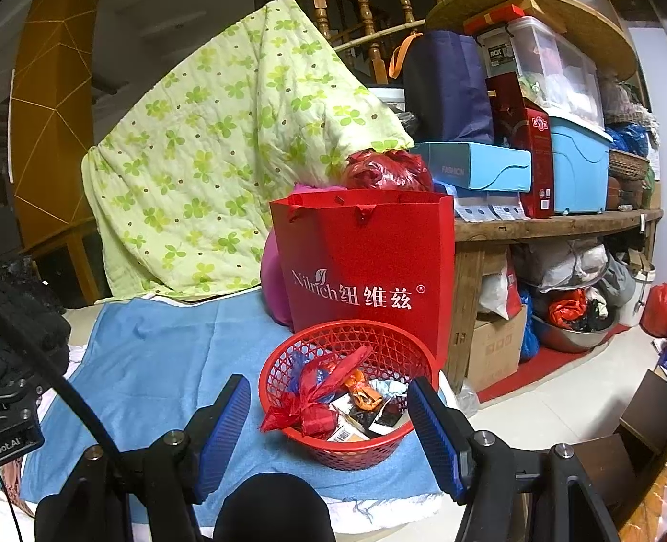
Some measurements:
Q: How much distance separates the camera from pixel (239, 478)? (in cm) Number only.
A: 34.5
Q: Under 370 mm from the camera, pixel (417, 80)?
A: No.
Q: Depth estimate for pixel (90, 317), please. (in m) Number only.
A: 0.876
